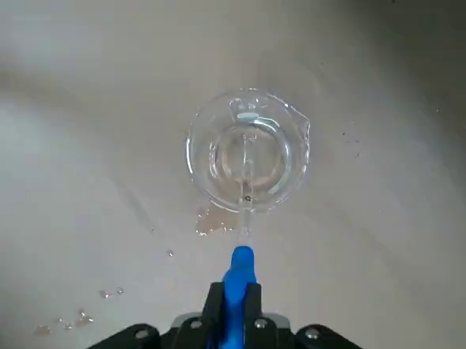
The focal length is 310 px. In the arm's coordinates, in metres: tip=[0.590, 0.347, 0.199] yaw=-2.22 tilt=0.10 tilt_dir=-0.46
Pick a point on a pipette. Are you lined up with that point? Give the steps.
Pipette: at (238, 272)
Where the gripper would land: (250, 236)
Error right in the image ~ 0.001 m
Error up in the image ~ 0.013 m (as if seen from straight overhead; perspective puts the point's pixel below the landing spot)
Image right, in the arm's axes = (cos(yaw), sin(yaw)) = (cos(-2.22), sin(-2.22)) = (-0.605, -0.797)
Image up, in the arm's axes = (-sin(yaw), cos(yaw)) = (0.797, -0.605)
Move = error right * image right + error up * image up = 0.001 * (-0.605, -0.797) + 0.013 * (0.797, -0.605) = (0.010, -0.009) m
Goal = tip + move = (0.590, 0.347) + (0.010, -0.009) = (0.600, 0.338) m
Distance to move = sqrt(0.010**2 + (-0.009)**2) = 0.013 m
Lined up (within 0.02 m)? 0.013 < 0.02, so yes
